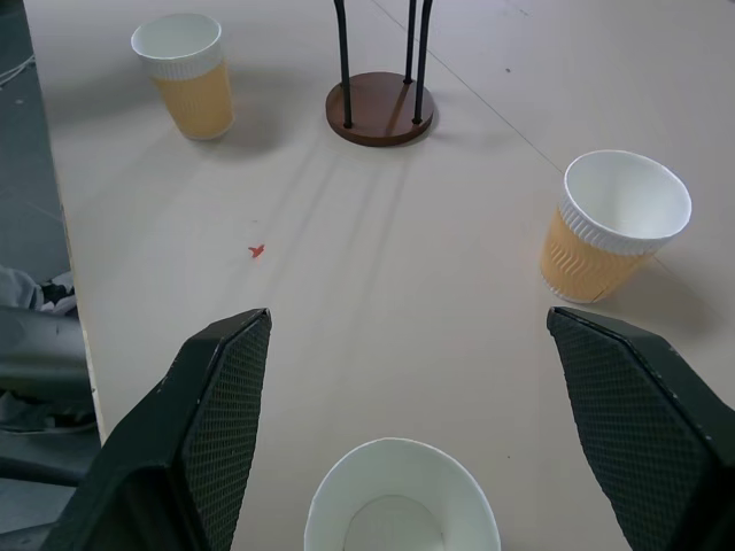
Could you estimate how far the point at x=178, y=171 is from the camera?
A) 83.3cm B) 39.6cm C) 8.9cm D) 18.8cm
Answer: B
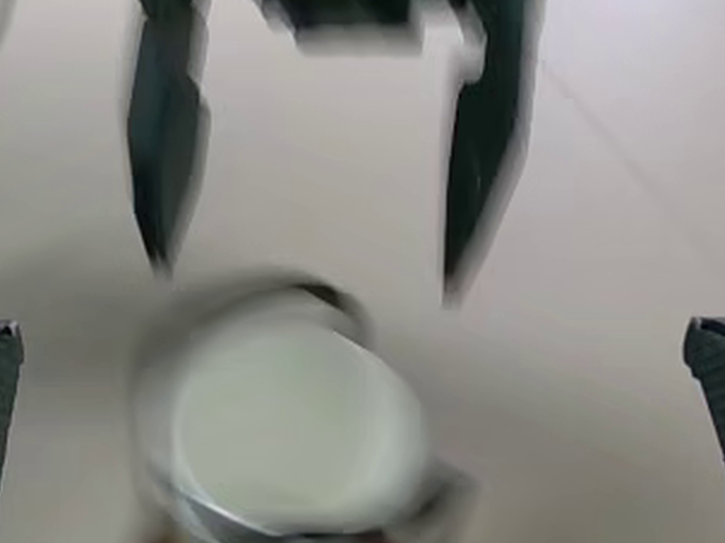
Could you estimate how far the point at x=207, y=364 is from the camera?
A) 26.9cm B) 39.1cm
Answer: A
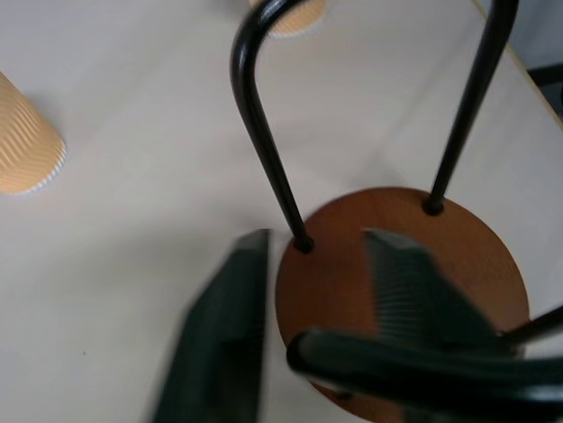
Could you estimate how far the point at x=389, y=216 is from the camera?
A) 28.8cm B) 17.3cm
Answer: B
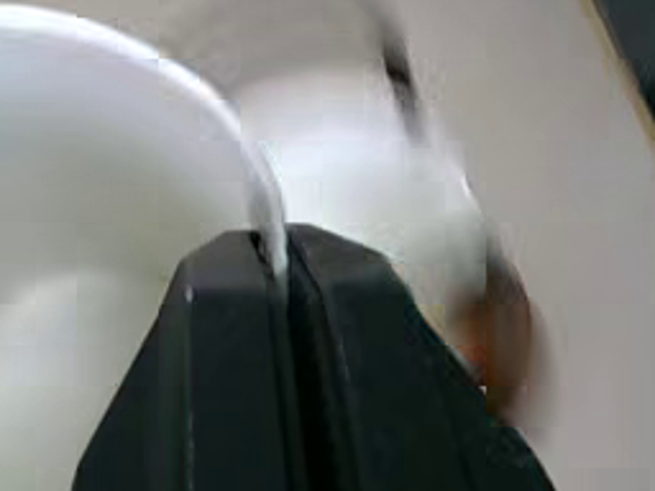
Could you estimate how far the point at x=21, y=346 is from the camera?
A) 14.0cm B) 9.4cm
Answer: A
